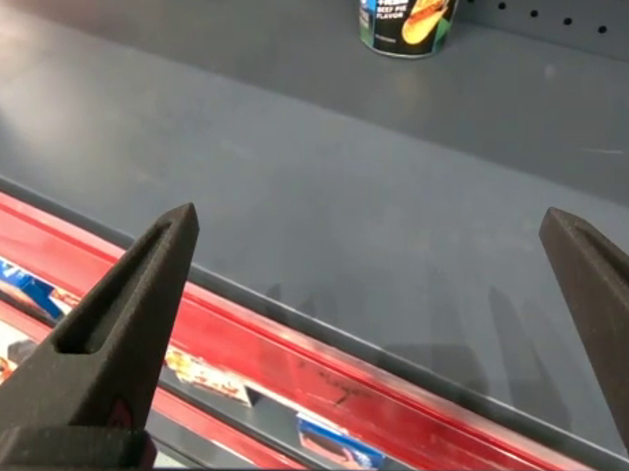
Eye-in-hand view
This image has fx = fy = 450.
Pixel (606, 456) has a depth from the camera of 7.4 in.
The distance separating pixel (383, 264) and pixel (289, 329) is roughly 2.5 in.
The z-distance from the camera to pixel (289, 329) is 9.0 in.
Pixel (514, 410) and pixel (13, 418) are 7.9 in apart.
